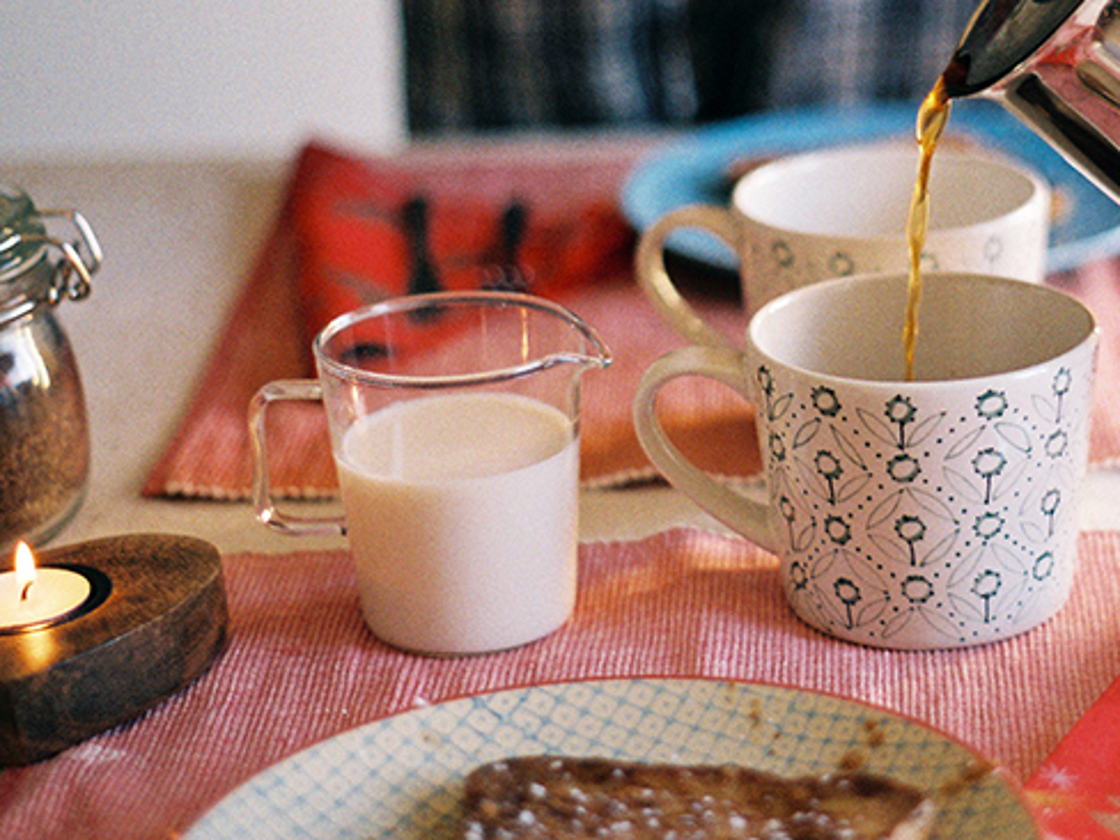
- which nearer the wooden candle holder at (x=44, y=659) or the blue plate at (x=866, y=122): The wooden candle holder.
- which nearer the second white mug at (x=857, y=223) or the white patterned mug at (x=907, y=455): The white patterned mug.
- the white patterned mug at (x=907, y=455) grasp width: 10 cm.
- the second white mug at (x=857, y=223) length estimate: 13 cm.
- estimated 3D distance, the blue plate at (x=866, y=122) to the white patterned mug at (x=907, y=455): 39 cm.
